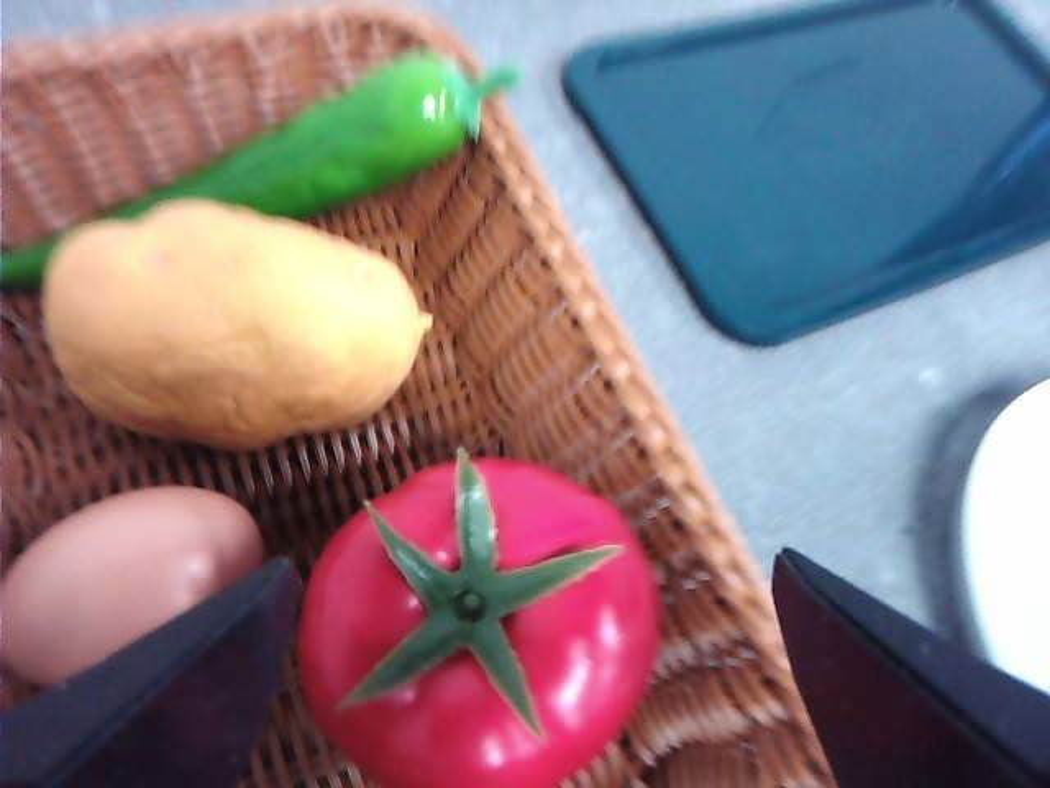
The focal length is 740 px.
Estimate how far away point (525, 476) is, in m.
0.171
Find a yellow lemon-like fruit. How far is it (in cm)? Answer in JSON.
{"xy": [232, 320], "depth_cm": 18.1}
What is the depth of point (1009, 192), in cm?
34.7
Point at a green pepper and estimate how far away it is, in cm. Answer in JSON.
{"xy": [320, 151], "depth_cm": 22.2}
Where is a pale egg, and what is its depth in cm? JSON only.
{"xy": [123, 572], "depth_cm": 17.0}
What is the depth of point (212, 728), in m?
0.097
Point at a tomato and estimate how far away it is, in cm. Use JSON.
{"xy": [479, 624], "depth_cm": 15.0}
